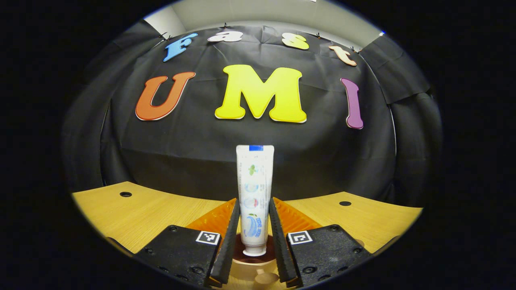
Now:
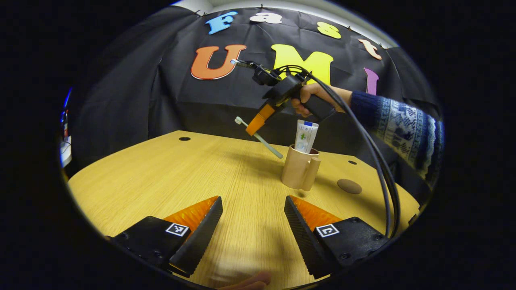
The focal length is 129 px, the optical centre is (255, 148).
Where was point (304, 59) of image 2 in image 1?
[264, 79]
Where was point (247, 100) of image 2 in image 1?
[190, 148]
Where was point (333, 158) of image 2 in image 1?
[320, 205]
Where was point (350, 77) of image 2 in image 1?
[325, 94]
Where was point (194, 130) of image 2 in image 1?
[141, 183]
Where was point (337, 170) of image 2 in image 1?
hidden
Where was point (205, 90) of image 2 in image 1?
[146, 134]
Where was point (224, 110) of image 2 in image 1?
[166, 162]
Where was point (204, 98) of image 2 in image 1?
[145, 145]
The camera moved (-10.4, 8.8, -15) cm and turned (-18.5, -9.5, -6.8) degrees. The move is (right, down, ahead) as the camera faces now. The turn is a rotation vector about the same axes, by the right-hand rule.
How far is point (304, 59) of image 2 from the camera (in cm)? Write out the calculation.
Same point in image 1: (264, 79)
Lens distortion: too large to triangulate
Depth by eye ≈ 47.2 cm
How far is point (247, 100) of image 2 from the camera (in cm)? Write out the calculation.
Same point in image 1: (190, 148)
Lens distortion: too large to triangulate
Depth by eye ≈ 55.2 cm
